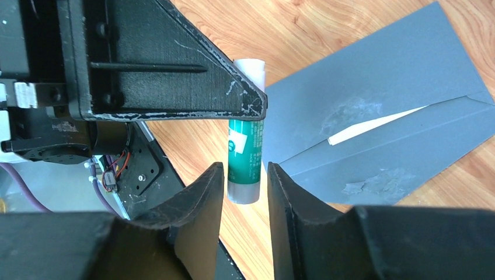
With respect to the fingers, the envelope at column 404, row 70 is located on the right.
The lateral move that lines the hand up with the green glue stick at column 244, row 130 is 0.006 m right.
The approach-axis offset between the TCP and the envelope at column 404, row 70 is 0.126 m.
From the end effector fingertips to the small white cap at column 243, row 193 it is 0.022 m.
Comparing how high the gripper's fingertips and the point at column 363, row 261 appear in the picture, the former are higher.
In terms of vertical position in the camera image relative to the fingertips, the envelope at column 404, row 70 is further up.
